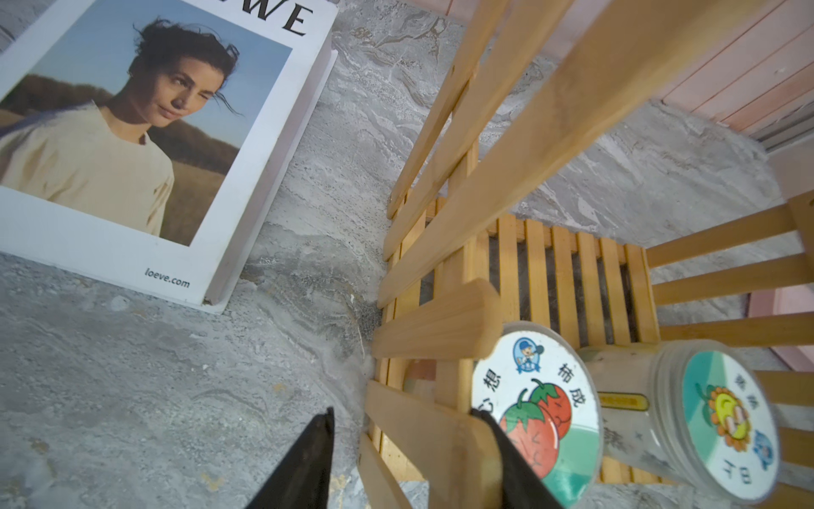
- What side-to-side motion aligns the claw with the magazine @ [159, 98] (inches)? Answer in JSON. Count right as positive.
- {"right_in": -6.5}
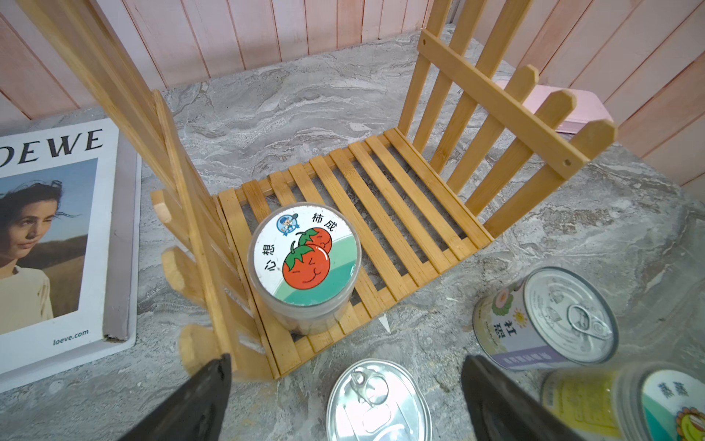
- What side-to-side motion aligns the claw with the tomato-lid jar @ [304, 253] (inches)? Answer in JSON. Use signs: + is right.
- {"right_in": -1.2}
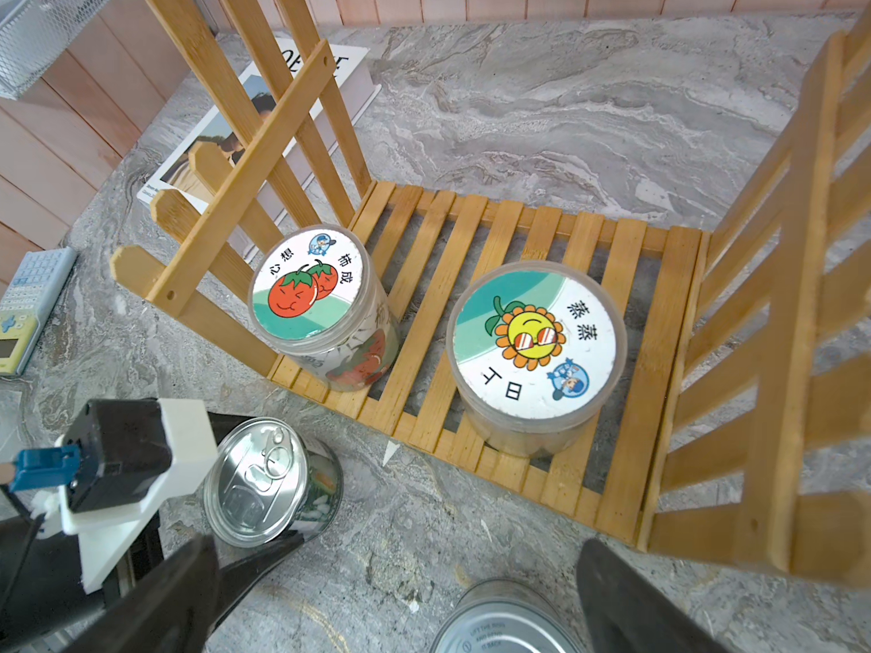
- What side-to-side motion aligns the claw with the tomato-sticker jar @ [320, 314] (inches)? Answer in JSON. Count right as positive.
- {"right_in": -1.8}
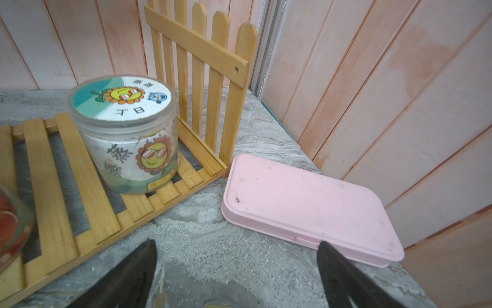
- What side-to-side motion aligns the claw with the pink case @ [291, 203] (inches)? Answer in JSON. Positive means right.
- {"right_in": 2.5}
